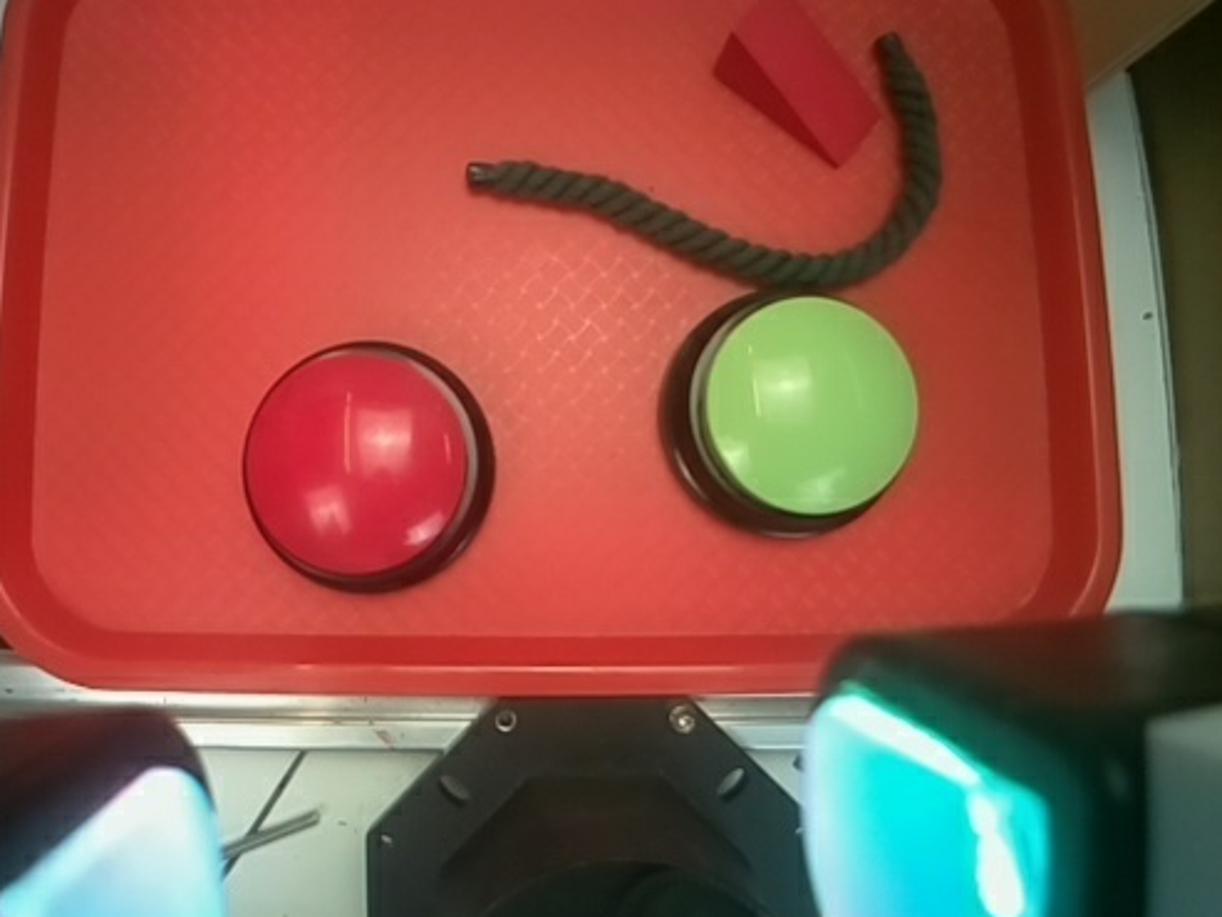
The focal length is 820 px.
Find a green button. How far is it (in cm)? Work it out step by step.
Position in the image: (811, 395)
Opposite edges: (810, 296), (810, 514)
Apparent span = 514 − 296 = 218 px
Physical span ≈ 7.3 cm
Distance from the camera = focal length × physical span / apparent span = 820 × 7.3 / 218 = 27.5 cm
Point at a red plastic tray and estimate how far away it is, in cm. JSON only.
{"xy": [254, 80], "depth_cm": 30.9}
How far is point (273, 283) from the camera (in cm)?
30.4
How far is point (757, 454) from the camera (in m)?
0.268
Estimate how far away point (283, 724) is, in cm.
30.4
